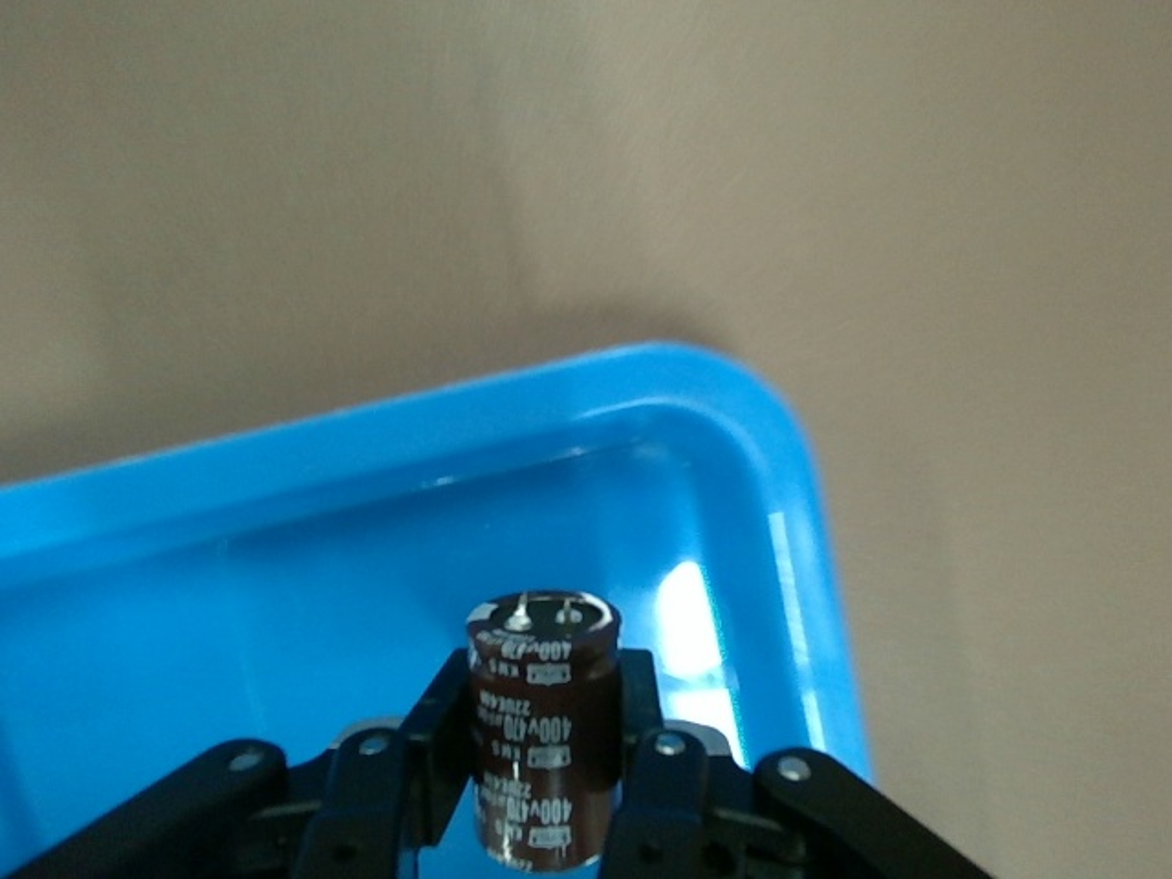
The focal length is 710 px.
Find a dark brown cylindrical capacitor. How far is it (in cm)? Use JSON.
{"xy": [542, 649], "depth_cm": 12.3}
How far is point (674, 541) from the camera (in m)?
0.187
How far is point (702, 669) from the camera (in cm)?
19.1
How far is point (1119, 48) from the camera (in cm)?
18.0
